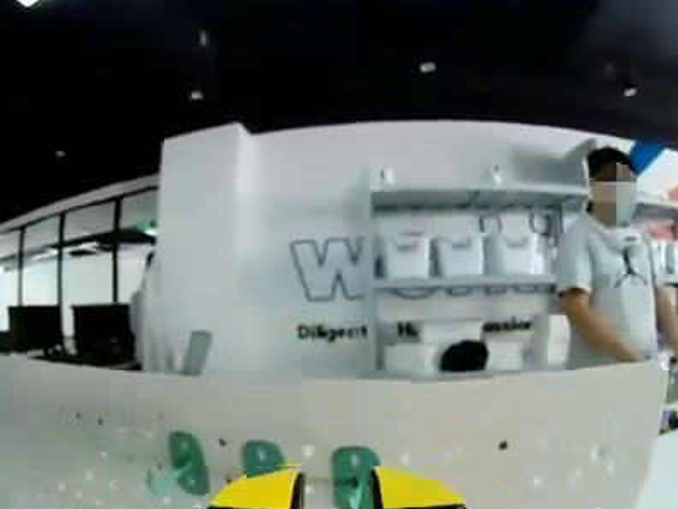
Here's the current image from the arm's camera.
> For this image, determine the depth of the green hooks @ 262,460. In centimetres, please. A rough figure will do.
17 cm
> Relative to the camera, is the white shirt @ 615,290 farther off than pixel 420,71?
no
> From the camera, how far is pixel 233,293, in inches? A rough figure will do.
100 in
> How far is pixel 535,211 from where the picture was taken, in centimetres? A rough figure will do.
255 cm
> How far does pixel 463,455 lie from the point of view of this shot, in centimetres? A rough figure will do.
16 cm
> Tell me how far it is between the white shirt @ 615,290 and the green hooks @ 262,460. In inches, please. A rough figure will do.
49 in
